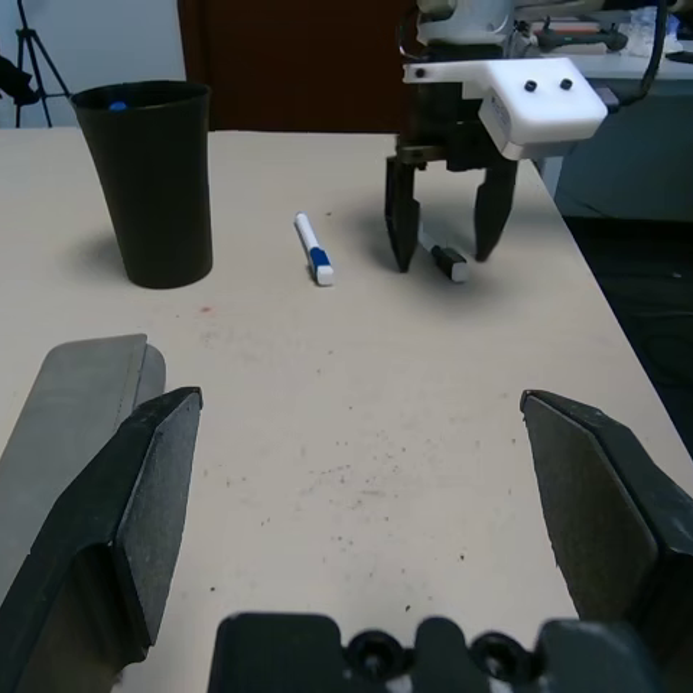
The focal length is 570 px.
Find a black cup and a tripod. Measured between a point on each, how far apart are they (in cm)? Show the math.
Black cup: at (145, 129), depth ~ 30.6 cm
Tripod: at (29, 39), depth ~ 201.3 cm
Difference across the image ~ 134.2 cm
Depth difference = 201.3 - 30.6 = 170.7 cm
Distance = sqrt(difference across the image**2 + depth difference**2) = sqrt(134.2**2 + 170.7**2) = 217.1 cm
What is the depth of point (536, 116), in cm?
25.8
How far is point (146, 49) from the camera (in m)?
2.07
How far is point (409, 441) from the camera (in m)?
0.25
